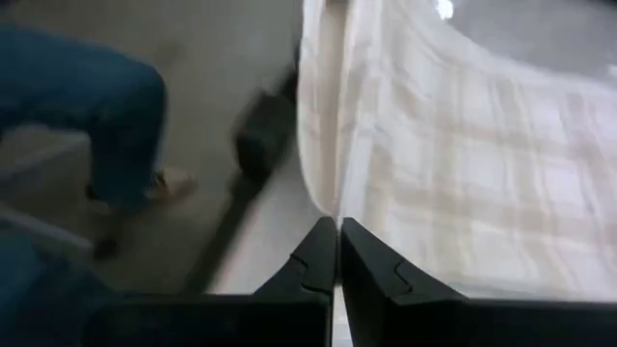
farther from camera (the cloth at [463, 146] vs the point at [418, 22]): The point at [418, 22]
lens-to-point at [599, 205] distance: 25.8 cm
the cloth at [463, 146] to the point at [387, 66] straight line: 9.9 cm
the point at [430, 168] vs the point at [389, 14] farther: The point at [389, 14]
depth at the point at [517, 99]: 30.4 cm
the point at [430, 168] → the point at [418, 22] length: 17.7 cm
